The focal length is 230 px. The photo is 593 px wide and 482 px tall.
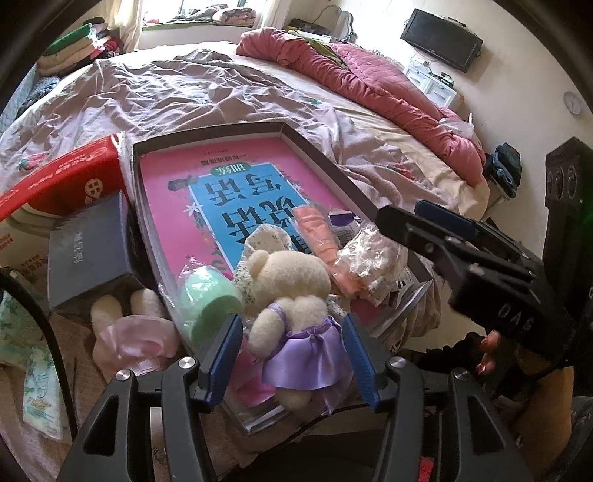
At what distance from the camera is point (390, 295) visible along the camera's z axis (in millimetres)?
195

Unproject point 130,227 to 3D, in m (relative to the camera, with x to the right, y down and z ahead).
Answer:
(-0.120, -0.023, 0.135)

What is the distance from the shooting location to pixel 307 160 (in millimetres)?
299

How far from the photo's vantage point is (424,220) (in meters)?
0.11

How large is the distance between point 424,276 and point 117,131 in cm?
50.7

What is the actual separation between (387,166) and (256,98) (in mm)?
330

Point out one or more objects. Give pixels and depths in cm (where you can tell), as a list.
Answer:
- green foam roll [208,300]: 11.8 cm
- pink dress [130,334]: 9.9 cm
- dark tray [319,156]: 28.3 cm
- purple dress [305,360]: 11.0 cm
- tissue pack [41,400]
- red carton [63,178]

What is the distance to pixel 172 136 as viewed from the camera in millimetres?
225

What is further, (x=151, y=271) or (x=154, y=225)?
(x=154, y=225)

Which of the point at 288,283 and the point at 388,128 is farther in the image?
the point at 388,128

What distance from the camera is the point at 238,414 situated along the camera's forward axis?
11.3 cm

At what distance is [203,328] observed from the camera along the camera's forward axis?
114 mm

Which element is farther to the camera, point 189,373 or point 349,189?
point 349,189

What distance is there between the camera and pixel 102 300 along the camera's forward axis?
0.333 feet

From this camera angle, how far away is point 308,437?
165mm

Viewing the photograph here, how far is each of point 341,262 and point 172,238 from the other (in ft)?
0.48

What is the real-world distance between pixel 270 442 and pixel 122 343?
12.9cm

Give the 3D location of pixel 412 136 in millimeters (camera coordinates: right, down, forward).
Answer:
(397, -409, 608)
